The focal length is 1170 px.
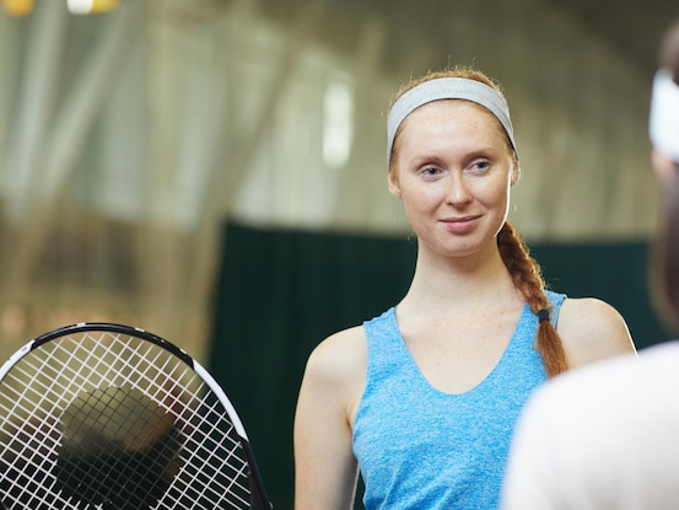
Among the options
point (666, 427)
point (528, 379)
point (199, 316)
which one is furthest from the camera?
point (199, 316)

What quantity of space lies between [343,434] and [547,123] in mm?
7023

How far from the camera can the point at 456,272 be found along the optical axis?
1872 mm

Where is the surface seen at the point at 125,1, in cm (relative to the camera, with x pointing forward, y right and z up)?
(580, -106, 125)

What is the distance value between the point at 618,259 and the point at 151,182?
2846 millimetres

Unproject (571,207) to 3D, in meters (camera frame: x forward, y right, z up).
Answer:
(8.84, 1.75, 0.36)

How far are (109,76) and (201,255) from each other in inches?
44.7

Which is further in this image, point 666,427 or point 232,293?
point 232,293

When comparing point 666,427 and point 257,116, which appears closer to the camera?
point 666,427

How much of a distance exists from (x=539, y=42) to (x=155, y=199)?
3.82 meters

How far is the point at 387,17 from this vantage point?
7.67 m

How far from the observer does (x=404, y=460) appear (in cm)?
176

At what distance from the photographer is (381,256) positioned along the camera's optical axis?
7000 millimetres

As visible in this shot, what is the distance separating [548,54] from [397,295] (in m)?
2.73

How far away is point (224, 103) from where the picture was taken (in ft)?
21.1

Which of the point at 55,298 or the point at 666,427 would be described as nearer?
the point at 666,427

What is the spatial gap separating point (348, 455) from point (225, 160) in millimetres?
4666

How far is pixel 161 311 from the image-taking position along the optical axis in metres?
6.07

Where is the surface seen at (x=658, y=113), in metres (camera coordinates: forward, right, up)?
(0.89, 0.24, 0.11)

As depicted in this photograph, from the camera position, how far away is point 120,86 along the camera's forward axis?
5764mm

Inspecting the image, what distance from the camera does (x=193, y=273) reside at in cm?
625

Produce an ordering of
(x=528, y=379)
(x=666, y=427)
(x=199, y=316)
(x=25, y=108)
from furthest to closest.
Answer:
1. (x=199, y=316)
2. (x=25, y=108)
3. (x=528, y=379)
4. (x=666, y=427)

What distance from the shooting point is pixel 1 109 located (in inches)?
202
